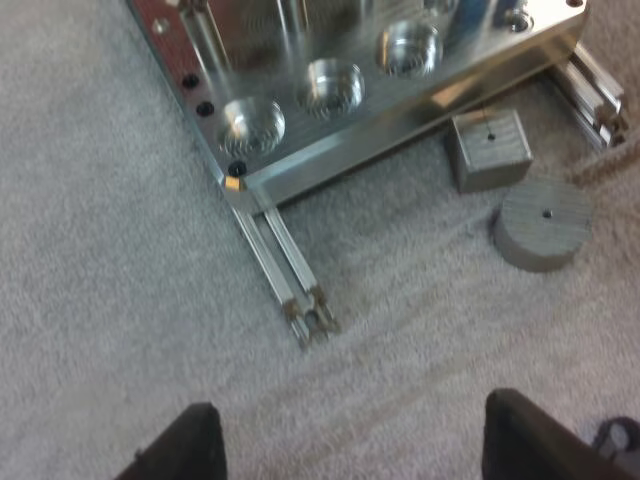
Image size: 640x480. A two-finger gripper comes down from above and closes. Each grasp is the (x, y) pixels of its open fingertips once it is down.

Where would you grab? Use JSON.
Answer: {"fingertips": [[481, 203], [595, 260]]}

